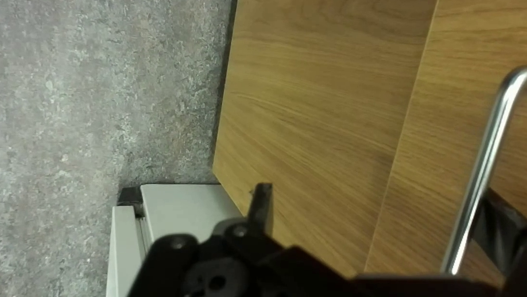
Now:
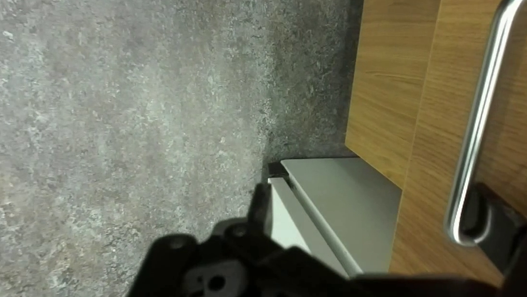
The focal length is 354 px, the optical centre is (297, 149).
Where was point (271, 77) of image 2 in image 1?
[132, 89]
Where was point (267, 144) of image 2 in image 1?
[125, 166]
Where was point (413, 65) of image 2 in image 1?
[266, 87]
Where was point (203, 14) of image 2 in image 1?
[41, 6]
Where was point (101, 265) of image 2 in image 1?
out of view
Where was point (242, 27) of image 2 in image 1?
[94, 27]
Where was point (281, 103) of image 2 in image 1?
[143, 120]
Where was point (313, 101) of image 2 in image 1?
[184, 120]
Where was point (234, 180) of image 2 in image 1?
[80, 207]
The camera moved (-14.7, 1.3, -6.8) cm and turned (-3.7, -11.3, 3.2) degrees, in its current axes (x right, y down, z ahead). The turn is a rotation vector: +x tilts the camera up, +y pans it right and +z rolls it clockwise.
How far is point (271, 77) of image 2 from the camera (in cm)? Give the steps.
In image 1: (132, 89)
Lens distortion: small
Without the rotation = (132, 89) rotated by (3.7, 11.3, -3.2) degrees = (206, 77)
Parallax in x = 206 - 271 = -65 px
Pixels from centre = 206 - 297 = -91 px
Depth = (focal length * move right - pixels from centre * move ahead) / parallax = (354 * (-14.7) - (-91) * (-6.8)) / (-65) = (-5203.8 - 618.8) / (-65) = -5822.6 / (-65) = 89.6 cm
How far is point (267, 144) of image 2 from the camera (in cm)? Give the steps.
In image 1: (125, 166)
Lens distortion: small
Without the rotation = (125, 166) rotated by (3.7, 11.3, -3.2) degrees = (205, 150)
Parallax in x = 205 - 267 = -62 px
Pixels from centre = 205 - 297 = -92 px
Depth = (focal length * move right - pixels from centre * move ahead) / parallax = (354 * (-14.7) - (-92) * (-6.8)) / (-62) = (-5203.8 - 625.6) / (-62) = -5829.4 / (-62) = 94.0 cm
